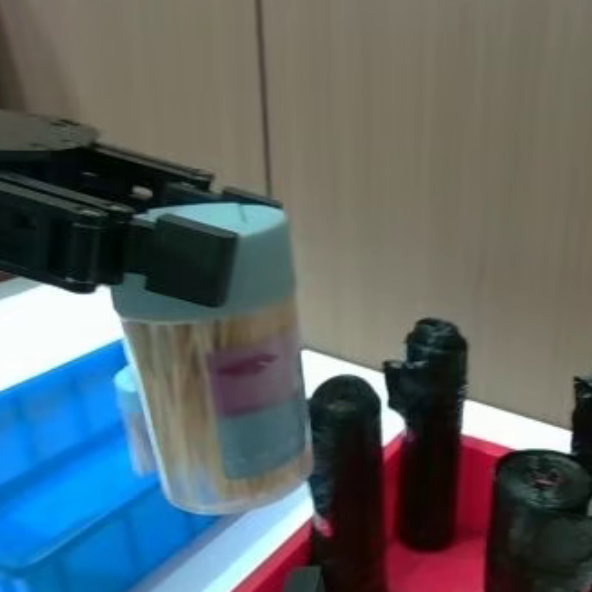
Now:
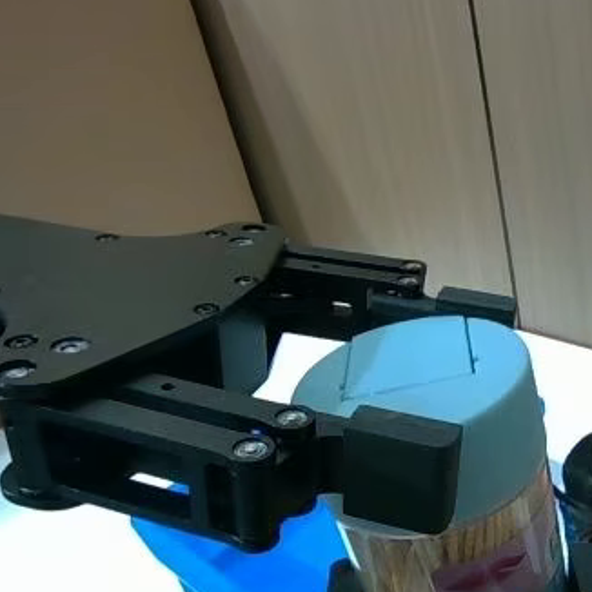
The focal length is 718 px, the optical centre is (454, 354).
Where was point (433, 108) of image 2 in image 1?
[214, 122]
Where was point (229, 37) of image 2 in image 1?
out of view
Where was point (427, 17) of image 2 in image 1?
[218, 38]
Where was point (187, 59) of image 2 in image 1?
out of view
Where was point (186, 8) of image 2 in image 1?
out of view
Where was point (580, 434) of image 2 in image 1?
hidden
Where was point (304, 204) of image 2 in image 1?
hidden
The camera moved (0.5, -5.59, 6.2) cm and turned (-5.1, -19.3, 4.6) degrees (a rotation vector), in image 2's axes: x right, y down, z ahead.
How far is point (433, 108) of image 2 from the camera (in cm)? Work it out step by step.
In image 1: (214, 122)
Lens distortion: small
Corrected for the turn = (214, 122) rotated by (5.1, 19.3, -4.6) degrees = (441, 74)
Shift in y = 74 - 108 = -34 px
Pixels from centre = 74 - 354 = -280 px
Depth = (focal length * move down - pixels from centre * move ahead) / shift = (718 * (-5.59) - (-280) * 6.2) / (-34) = (-4013.62 - (-1736)) / (-34) = -2277.62 / (-34) = 67.0 cm
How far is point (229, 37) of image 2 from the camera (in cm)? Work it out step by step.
In image 1: out of view, so can't triangulate
Depth: about 82.6 cm
